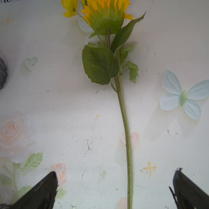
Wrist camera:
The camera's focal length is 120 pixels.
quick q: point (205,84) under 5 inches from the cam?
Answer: No.
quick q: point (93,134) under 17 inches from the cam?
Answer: Yes.
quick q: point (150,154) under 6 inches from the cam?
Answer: No.
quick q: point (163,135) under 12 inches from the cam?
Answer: Yes.
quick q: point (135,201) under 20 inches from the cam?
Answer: Yes.
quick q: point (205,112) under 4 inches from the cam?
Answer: No.
